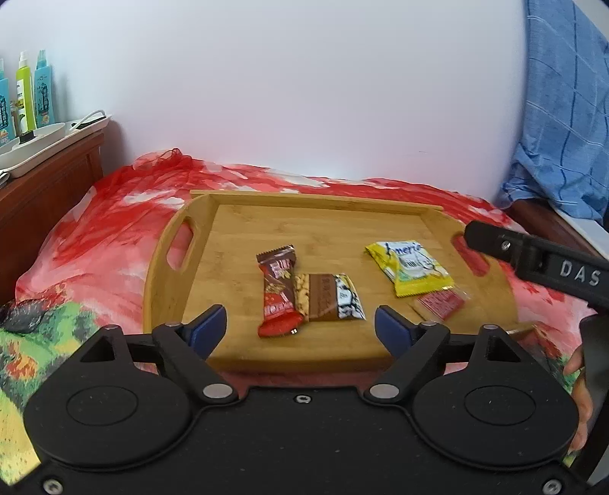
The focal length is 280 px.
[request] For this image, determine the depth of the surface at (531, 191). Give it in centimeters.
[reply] 52.0 cm
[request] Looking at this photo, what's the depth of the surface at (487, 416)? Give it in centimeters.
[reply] 4.3 cm
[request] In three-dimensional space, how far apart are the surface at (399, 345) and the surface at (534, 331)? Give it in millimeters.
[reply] 263 mm
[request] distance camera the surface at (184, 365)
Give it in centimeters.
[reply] 6.9 cm
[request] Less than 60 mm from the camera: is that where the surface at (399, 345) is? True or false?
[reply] false
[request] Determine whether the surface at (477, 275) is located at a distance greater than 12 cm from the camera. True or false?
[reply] true
